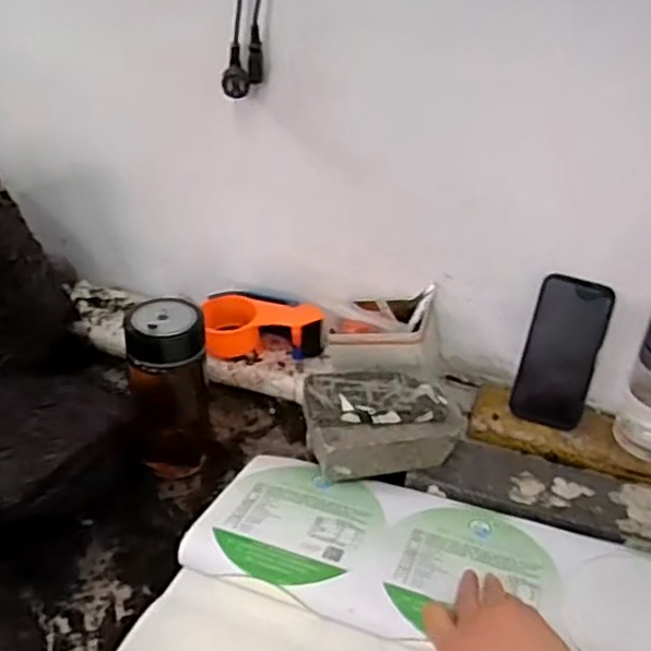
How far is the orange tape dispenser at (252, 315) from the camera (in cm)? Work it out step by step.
Edges: (205, 327), (323, 319)
True size across the line of sight ≈ 14.7 cm
Size in pixels = √((323 - 205)² + (327 - 319)²) = 118 px
Focal length ≈ 710 px
Distance = focal length × true size / size in pixels = 710 × 14.7 / 118 = 88.4 cm
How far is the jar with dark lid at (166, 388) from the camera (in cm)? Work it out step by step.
Edges: (161, 297), (173, 478)
True size across the line of sight ≈ 18.8 cm
Size in pixels = √((173 - 161)² + (478 - 297)²) = 181 px
Distance = focal length × true size / size in pixels = 710 × 18.8 / 181 = 73.7 cm
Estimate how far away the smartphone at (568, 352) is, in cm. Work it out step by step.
Edges: (582, 280), (541, 424)
True size across the line of sight ≈ 16.9 cm
Size in pixels = √((582 - 541)² + (424 - 280)²) = 150 px
Distance = focal length × true size / size in pixels = 710 × 16.9 / 150 = 80.0 cm
